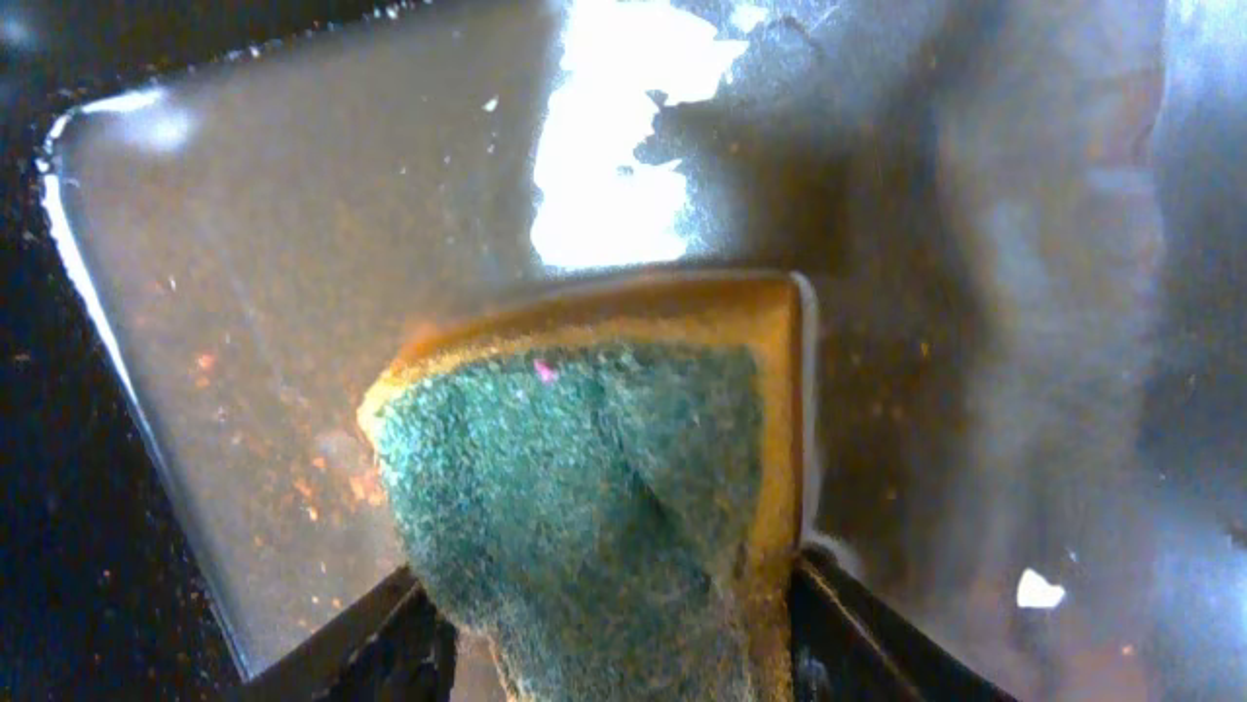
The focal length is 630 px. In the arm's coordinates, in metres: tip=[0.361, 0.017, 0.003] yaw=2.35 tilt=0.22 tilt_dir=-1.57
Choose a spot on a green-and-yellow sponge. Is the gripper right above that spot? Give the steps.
Green-and-yellow sponge: pixel (583, 468)
Where the gripper would land: (616, 580)
Offset right in the picture: about -0.002 m
Offset up in the picture: about 0.025 m
Picture right, in the arm's axes = (cos(yaw), sin(yaw)) = (cos(2.35), sin(2.35)) = (-0.703, 0.711)
Picture up, in the arm's axes = (-sin(yaw), cos(yaw)) = (-0.711, -0.703)
Move = offset right * picture right + offset up * picture up = -0.002 * (-0.703, 0.711) + 0.025 * (-0.711, -0.703) = (-0.016, -0.019) m
Goal = tip + move = (0.361, 0.017) + (-0.016, -0.019) = (0.345, -0.002) m
Length of the move = sqrt((-0.016)^2 + (-0.019)^2) = 0.025 m
Lined up (within 0.02 m)? 0.025 >= 0.02, so no
